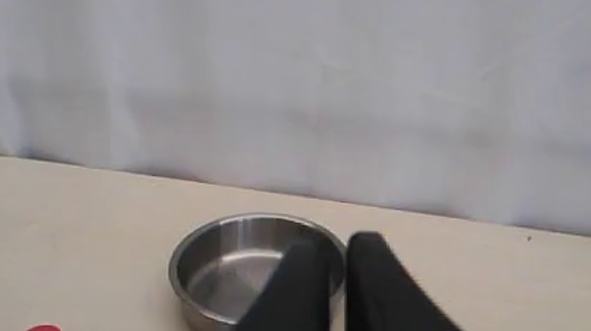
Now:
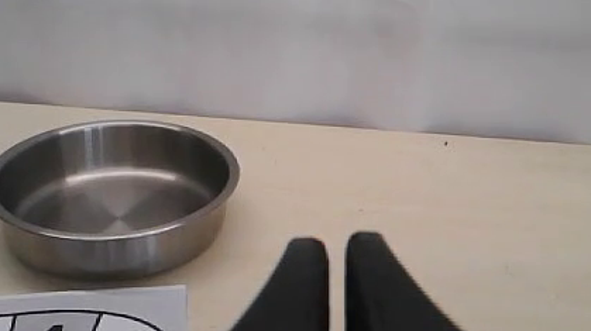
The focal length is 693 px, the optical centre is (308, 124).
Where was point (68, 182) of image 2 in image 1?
[223, 261]
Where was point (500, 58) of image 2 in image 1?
[580, 169]
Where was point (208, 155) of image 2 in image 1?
[329, 250]
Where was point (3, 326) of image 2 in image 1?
out of view
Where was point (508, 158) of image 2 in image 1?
[584, 256]
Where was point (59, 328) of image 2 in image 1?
out of view
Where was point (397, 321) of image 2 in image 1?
on the gripper
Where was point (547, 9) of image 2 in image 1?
out of view
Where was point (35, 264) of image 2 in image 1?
out of view
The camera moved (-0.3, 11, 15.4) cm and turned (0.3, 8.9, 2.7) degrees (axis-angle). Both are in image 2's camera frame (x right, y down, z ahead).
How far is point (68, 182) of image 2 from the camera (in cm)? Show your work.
In image 1: (223, 261)
Lens distortion: small
Without the rotation = (223, 261) rotated by (-0.3, -8.9, -2.7) degrees = (118, 276)
Shift in y = 276 - 182 = 94 px
Pixels from centre = 276 - 124 = 152 px
Depth = (focal length * move down - pixels from centre * move ahead) / shift = (693 * 11 - 152 * 15.4) / 94 = (7623 - 2340.8) / 94 = 5282.2 / 94 = 56.2 cm
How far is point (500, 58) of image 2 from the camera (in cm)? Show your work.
In image 1: (580, 169)
Lens distortion: small
Without the rotation = (580, 169) rotated by (-0.3, -8.9, -2.7) degrees = (464, 161)
Shift in y = 161 - 58 = 103 px
Pixels from centre = 161 - 124 = 37 px
Depth = (focal length * move down - pixels from centre * move ahead) / shift = (693 * 11 - 37 * 15.4) / 103 = (7623 - 569.8) / 103 = 7053.2 / 103 = 68.5 cm
